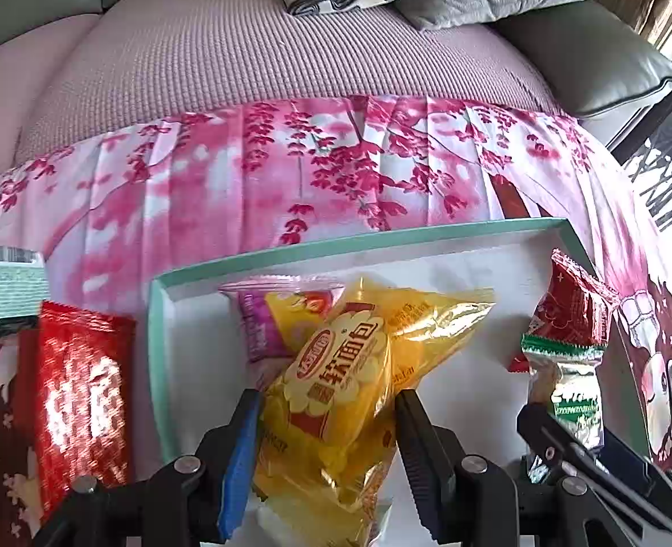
Input: What depth would a depth sensor at the camera report for the pink packet near x=259, y=328? Roughly is fine. Spell it out.
Output: fifteen centimetres
Input: Can the camera see the teal-rimmed white tray right now?
Output: yep
Input: Along the optical axis, what's the offset from the surface at x=263, y=402 to the surface at x=513, y=335? Roughly is fine. Spell it out.
Output: ten centimetres
Input: Locate a yellow soft-bread packet with one point.
Output: x=333, y=373
Input: Point to the pink cartoon cloth.
Output: x=327, y=173
